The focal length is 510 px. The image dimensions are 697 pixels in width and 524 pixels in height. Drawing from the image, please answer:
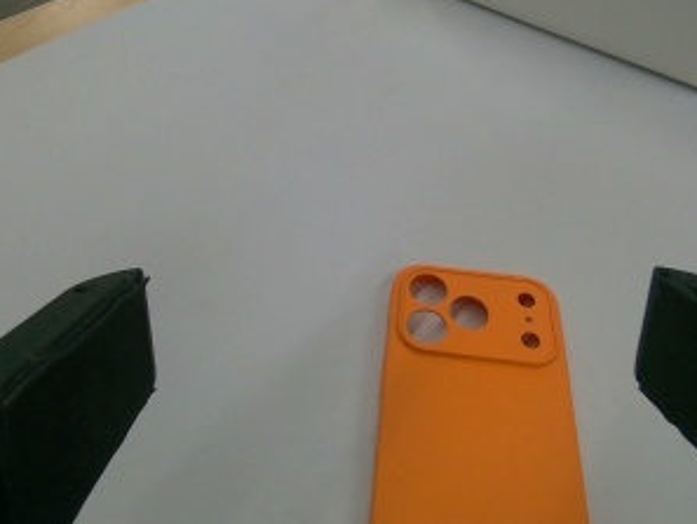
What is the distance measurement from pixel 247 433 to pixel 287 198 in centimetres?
12.7

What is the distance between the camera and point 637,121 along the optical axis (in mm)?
325

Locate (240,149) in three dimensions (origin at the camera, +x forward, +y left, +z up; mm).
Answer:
(300, 64, 67)

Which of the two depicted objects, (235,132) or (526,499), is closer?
(526,499)

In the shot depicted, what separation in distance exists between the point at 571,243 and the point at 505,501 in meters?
0.138

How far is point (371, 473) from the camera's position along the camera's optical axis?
19.4 cm

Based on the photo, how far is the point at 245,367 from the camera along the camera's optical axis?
21.7 cm

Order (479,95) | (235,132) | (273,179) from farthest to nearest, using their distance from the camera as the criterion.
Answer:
1. (479,95)
2. (235,132)
3. (273,179)

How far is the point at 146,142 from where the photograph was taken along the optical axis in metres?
0.301

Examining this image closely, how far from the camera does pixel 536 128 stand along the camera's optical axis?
1.044 feet

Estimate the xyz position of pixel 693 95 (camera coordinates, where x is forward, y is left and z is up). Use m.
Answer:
(0.343, -0.232, 0.112)

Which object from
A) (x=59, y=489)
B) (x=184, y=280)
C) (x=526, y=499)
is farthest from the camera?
(x=184, y=280)

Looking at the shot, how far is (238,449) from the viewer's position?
0.647ft

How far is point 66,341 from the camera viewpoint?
67 millimetres

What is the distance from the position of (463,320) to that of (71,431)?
186mm

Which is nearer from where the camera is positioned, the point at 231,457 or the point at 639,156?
the point at 231,457

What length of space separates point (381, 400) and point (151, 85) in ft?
0.849

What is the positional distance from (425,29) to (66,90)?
0.257 metres

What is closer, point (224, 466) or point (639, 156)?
point (224, 466)

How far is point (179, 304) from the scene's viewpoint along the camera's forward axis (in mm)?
235

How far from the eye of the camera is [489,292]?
0.765 ft

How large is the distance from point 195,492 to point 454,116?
25.5 centimetres

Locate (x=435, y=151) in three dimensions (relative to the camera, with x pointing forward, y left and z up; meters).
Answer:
(0.302, -0.051, 0.065)
